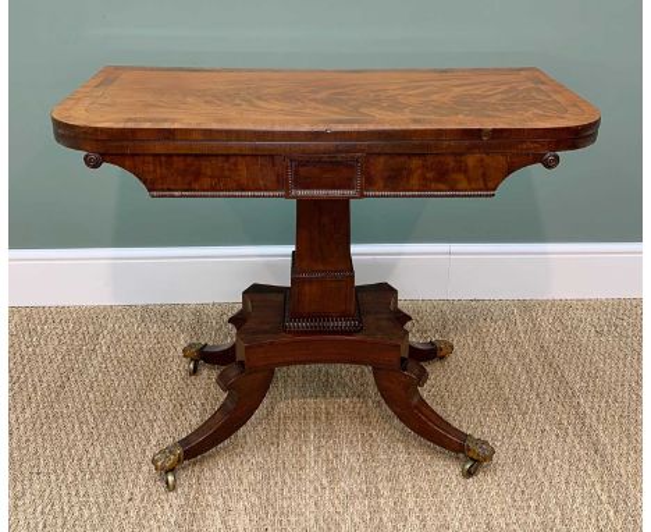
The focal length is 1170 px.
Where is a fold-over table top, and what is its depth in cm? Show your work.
Location: (319, 109)
Endpoints: (52, 113), (594, 109)
Size in pixels = √((594 - 52)² + (113 - 109)²) = 542 px
Physical size ≈ 87.2 cm
Depth = focal length · physical size / size in pixels = 1170 · 87.2 / 542 = 188.2 cm
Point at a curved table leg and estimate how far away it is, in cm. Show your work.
Location: (220, 419)
Endpoints: (164, 476), (266, 369)
Size in pixels = √((266 - 164)² + (476 - 369)²) = 148 px
Physical size ≈ 26.3 cm
Depth = focal length · physical size / size in pixels = 1170 · 26.3 / 148 = 207.9 cm
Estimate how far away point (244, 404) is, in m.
2.097
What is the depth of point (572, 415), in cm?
225.1
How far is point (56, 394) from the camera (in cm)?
230.1
